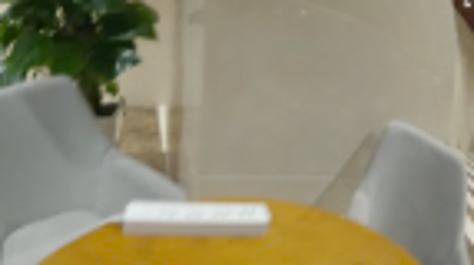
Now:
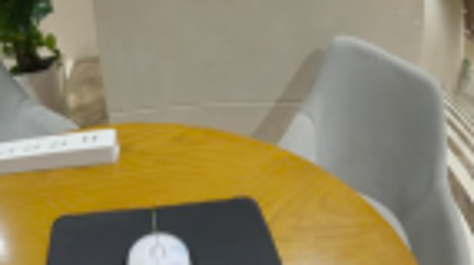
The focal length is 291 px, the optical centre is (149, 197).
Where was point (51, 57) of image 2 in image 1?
[114, 104]
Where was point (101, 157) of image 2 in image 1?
[256, 230]
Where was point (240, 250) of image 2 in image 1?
out of view
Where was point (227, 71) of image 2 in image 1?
[301, 147]
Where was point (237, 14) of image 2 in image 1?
[317, 98]
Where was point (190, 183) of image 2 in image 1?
[323, 256]
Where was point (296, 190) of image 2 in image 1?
[384, 261]
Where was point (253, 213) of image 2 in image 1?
out of view
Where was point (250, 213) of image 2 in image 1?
out of view
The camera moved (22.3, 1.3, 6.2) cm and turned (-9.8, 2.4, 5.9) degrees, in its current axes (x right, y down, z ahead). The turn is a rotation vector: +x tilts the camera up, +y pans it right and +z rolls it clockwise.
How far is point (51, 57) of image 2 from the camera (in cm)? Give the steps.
Same point in image 1: (114, 104)
Lens distortion: too large to triangulate
Estimated depth: about 150.7 cm
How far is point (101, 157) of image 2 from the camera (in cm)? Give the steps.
Same point in image 1: (256, 230)
Lens distortion: too large to triangulate
Estimated depth: about 39.8 cm
